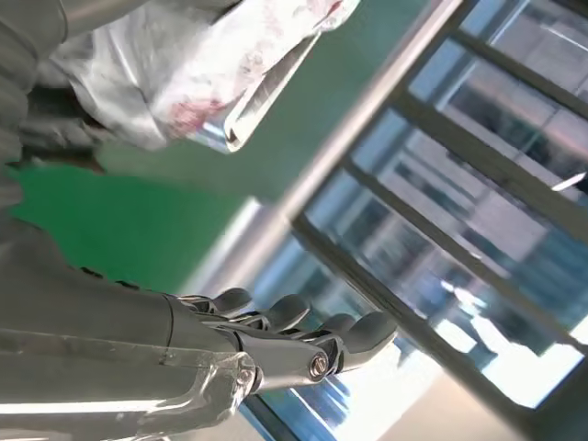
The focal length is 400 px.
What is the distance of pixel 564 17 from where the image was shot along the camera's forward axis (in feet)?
8.139

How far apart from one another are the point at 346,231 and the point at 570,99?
1.604 m

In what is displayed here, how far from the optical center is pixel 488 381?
234.6 cm

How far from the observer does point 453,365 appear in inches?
96.19

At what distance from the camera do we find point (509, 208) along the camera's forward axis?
246.3cm

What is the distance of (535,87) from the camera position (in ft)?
8.190

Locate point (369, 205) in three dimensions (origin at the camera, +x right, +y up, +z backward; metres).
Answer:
(0.538, 0.107, -2.824)

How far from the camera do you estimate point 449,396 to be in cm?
242.9

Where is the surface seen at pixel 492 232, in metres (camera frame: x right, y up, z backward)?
(1.250, -0.078, -2.485)

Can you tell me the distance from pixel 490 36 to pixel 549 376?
2.171 metres

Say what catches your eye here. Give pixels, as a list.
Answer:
- parcel (206, 64)

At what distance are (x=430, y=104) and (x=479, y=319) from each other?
4.804ft

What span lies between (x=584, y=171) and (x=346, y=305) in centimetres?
167.8

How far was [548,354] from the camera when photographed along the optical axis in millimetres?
2258

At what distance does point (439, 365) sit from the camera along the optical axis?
2.478 metres
